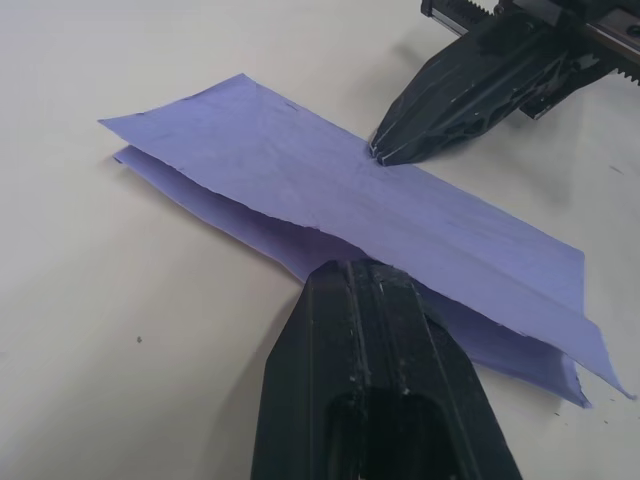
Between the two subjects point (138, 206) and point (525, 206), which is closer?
point (138, 206)

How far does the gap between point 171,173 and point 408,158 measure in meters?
0.078

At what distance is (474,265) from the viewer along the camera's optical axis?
0.116 metres

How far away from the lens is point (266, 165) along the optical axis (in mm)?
117

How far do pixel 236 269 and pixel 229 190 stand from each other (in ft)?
0.071

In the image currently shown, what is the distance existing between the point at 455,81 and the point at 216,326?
0.105 meters

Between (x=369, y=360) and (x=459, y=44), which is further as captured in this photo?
(x=459, y=44)

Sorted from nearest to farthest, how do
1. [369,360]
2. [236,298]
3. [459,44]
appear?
[369,360] → [236,298] → [459,44]

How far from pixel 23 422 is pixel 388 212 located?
10.0cm

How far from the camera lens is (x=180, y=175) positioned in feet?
0.354

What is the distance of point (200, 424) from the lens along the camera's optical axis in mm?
78

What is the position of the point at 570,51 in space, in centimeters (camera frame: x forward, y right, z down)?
(12.9, 8.3, -6.2)

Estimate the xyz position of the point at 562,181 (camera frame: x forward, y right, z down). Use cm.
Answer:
(16.6, 10.3, -2.4)

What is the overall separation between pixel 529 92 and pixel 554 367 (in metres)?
0.091

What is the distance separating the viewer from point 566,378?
0.098 metres

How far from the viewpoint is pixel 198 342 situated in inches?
3.42

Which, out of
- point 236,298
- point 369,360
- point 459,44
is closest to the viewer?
point 369,360

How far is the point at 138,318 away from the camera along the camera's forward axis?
87mm

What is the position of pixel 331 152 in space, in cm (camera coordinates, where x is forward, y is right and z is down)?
(13.2, 0.4, -2.9)

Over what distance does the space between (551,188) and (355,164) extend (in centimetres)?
8.8

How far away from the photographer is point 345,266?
0.260 feet

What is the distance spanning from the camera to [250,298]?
3.74 inches
